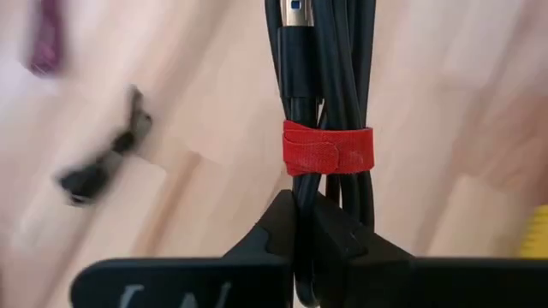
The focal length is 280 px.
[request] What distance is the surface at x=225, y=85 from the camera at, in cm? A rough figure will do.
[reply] Around 26 centimeters
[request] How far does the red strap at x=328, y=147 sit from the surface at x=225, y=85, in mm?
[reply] Around 198 millimeters
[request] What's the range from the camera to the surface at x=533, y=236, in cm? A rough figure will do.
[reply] Around 21 centimeters
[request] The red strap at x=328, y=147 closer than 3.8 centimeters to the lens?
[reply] No
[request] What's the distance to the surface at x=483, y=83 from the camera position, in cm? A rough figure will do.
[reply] Around 25 centimeters
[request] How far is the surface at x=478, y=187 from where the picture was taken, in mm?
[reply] Around 238 millimeters
